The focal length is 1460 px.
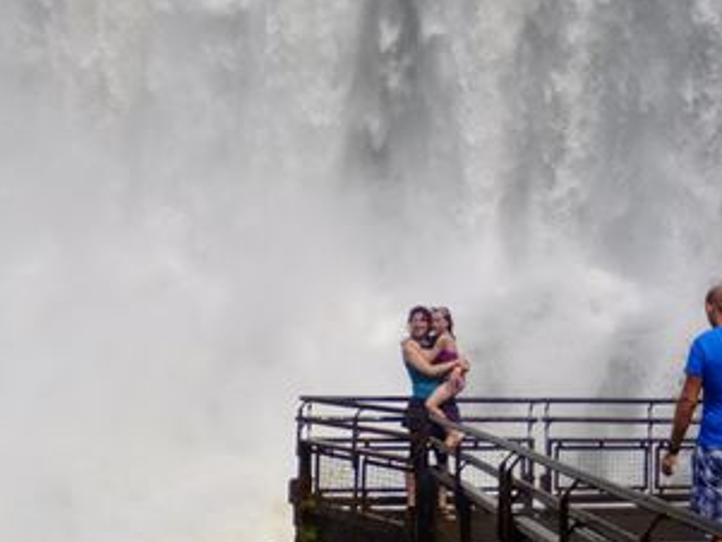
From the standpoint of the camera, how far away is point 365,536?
9.40 meters

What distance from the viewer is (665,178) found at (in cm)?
1948

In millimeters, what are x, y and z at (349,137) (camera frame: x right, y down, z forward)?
(-196, -2197, 24065)

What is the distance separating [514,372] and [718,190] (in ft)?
12.2

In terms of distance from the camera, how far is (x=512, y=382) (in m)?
18.3

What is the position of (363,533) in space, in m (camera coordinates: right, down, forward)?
(0.02, 1.67, 9.43)

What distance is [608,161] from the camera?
20309 mm

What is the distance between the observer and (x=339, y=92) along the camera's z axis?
2409 centimetres

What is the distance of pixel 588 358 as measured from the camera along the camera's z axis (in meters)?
17.8

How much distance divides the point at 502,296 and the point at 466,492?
12.5m

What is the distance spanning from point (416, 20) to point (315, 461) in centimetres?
1360

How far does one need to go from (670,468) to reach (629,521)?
337cm

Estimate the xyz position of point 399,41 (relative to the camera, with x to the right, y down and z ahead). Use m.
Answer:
(0.63, -3.75, 23.75)

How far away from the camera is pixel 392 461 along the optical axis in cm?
990

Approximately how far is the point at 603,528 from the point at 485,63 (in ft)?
54.7

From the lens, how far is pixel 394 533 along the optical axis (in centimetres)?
905

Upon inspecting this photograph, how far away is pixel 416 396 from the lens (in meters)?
9.10
